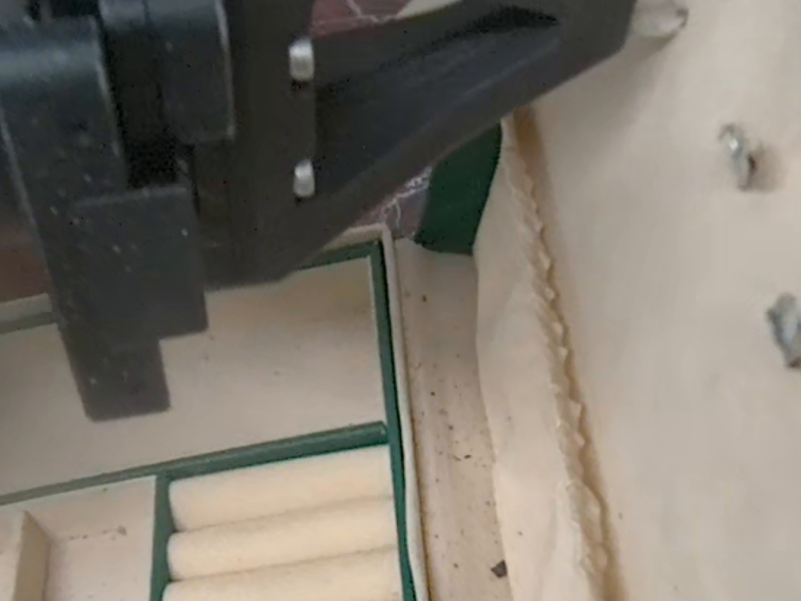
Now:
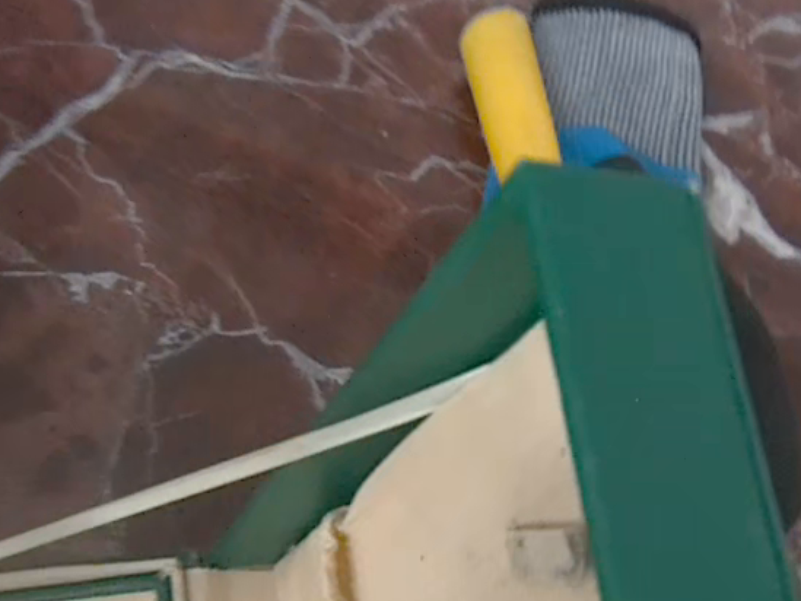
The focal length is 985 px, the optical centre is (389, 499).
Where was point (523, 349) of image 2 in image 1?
out of view
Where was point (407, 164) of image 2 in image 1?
hidden
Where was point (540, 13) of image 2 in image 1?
out of view
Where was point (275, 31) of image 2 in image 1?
out of view
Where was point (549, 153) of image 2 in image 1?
out of view
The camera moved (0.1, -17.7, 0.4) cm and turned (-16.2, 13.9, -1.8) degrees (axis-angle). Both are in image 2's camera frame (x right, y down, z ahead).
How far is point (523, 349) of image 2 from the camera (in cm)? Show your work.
In image 1: out of view, so can't triangulate
Depth ≈ 14.4 cm
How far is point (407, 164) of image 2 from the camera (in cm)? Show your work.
In image 1: hidden, so can't triangulate
Depth ≈ 36.1 cm
